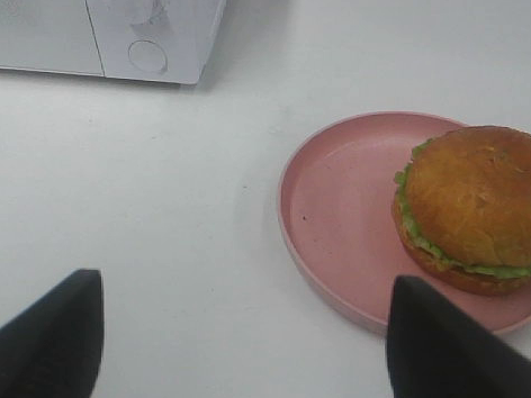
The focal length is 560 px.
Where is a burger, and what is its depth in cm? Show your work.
Pixel: (484, 200)
Edges: (447, 132), (523, 284)
Size in the image = √((523 - 447)² + (284 - 132)²) = 170 px
Real size ≈ 10.8 cm
Depth = focal length · real size / size in the image = 560 · 10.8 / 170 = 35.6 cm
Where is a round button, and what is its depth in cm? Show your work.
Pixel: (146, 56)
Edges: (129, 57), (165, 57)
Size in the image = 165 - 129 = 36 px
Real size ≈ 3.4 cm
Depth = focal length · real size / size in the image = 560 · 3.4 / 36 = 52.9 cm
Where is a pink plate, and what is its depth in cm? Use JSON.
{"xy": [336, 189], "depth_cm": 45.5}
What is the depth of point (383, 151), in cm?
48.0
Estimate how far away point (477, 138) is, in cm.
36.2
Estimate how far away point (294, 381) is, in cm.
35.3
